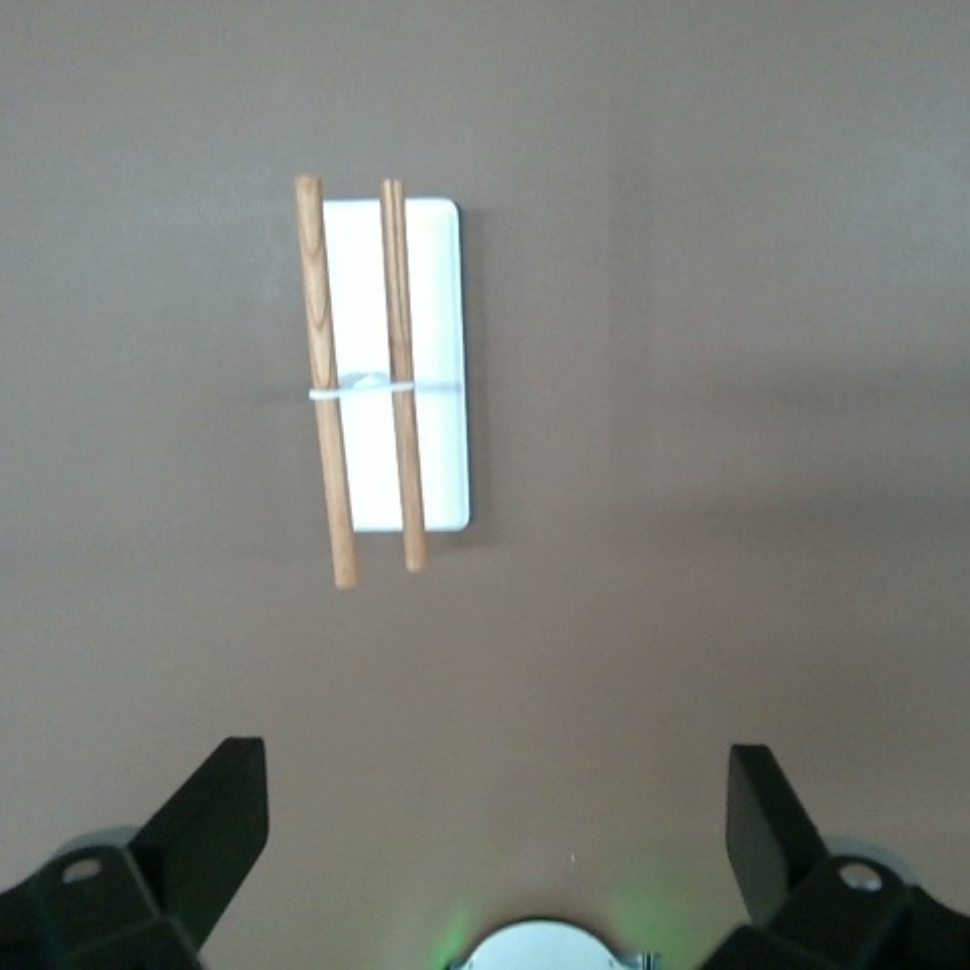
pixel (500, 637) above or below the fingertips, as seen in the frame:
Above.
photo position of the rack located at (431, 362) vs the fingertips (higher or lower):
Higher.
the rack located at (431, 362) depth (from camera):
0.57 m.
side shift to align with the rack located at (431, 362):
0.08 m left.
